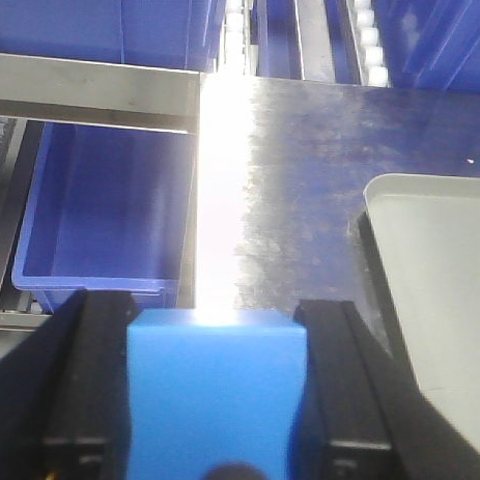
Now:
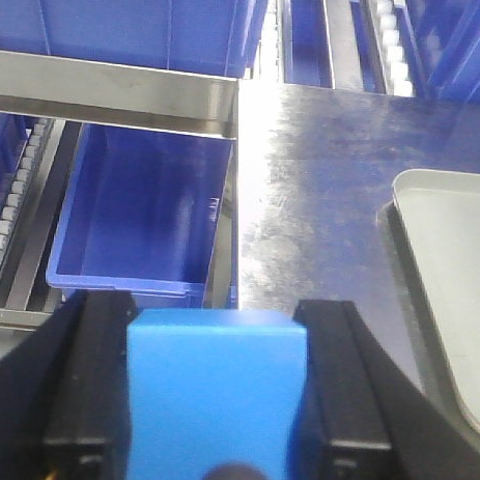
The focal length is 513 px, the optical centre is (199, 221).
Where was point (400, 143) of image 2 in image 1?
[373, 141]
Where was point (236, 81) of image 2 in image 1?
[198, 75]
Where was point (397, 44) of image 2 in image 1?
[372, 25]
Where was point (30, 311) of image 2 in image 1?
[0, 312]
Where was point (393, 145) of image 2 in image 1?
[366, 144]
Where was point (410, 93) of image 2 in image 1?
[385, 81]
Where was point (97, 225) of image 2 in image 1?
[68, 218]
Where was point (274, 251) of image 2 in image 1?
[236, 274]
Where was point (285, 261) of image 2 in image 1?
[248, 286]
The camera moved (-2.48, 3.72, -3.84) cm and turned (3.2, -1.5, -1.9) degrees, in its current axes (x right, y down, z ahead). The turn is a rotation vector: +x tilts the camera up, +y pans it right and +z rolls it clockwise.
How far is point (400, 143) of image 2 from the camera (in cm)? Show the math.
Same point in image 1: (373, 141)
Lens distortion: small
Without the rotation = (373, 141) rotated by (-3.2, 1.5, 1.9) degrees = (389, 176)
Disparity in y = 176 - 143 = 33 px
Pixels from centre = 176 - 221 = -45 px
Depth = (focal length * move down - pixels from centre * move ahead) / disparity = (513 * 3.72 - (-45) * (-3.84)) / 33 = (1908.36 - 172.8) / 33 = 1735.56 / 33 = 52.6 cm
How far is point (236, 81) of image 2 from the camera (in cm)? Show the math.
Same point in image 1: (198, 75)
Lens distortion: small
Without the rotation = (198, 75) rotated by (-3.2, 1.5, 1.9) degrees = (216, 106)
Disparity in y = 106 - 81 = 25 px
Pixels from centre = 106 - 221 = -115 px
Depth = (focal length * move down - pixels from centre * move ahead) / disparity = (513 * 3.72 - (-115) * (-3.84)) / 25 = (1908.36 - 441.6) / 25 = 1466.76 / 25 = 58.7 cm
